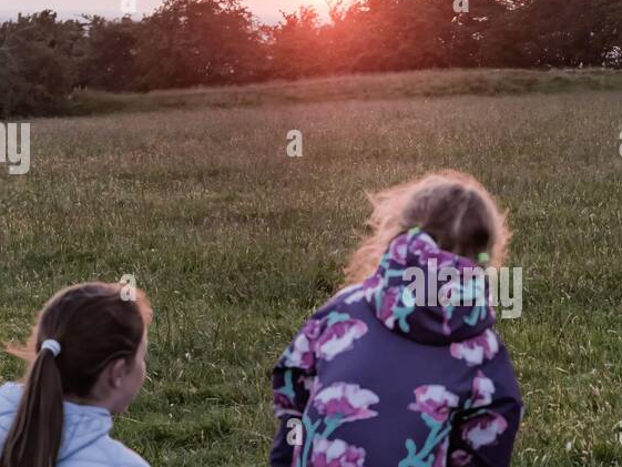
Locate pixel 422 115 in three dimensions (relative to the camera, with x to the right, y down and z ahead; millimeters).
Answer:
(2834, -2966, 32174)

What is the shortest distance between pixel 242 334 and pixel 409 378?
6830mm

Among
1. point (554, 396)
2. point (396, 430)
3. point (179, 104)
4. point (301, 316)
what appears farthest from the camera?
point (179, 104)

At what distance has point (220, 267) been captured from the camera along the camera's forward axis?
13.3m

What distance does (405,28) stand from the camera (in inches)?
3155

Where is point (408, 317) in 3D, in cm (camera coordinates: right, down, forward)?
(30, 26, 388)

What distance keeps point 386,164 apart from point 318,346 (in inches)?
683

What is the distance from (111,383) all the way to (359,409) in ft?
2.72

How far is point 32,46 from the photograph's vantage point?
5531 centimetres

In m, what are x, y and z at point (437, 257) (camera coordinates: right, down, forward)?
(0.39, 0.07, 3.90)

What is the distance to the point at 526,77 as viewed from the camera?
5101cm

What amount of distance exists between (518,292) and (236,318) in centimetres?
246

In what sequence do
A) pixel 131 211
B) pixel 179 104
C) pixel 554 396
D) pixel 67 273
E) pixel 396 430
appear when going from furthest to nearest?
pixel 179 104, pixel 131 211, pixel 67 273, pixel 554 396, pixel 396 430

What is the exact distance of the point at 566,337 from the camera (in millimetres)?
9882

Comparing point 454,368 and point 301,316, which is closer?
point 454,368

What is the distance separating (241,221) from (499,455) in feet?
42.0

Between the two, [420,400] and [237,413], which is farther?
[237,413]

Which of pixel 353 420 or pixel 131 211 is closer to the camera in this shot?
pixel 353 420

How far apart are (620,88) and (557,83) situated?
8.73ft

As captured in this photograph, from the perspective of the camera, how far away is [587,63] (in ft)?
261

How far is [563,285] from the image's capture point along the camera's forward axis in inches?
463

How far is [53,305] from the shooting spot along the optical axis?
414 centimetres

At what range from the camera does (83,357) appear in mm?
4055
